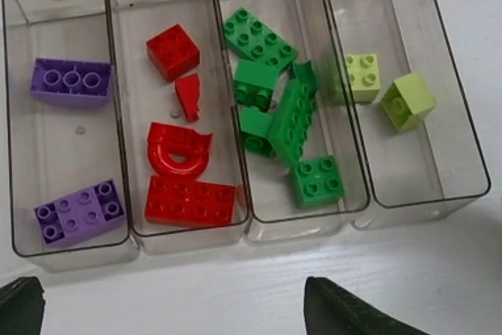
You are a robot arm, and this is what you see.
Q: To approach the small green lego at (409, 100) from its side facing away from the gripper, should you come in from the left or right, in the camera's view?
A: Right.
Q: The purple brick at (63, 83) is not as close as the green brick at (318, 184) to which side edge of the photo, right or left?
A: Right.
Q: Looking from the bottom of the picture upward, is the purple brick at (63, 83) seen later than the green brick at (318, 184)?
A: Yes.
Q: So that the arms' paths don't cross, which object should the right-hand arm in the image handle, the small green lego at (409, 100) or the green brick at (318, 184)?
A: The small green lego.
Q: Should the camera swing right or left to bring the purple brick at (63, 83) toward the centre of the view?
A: Left.
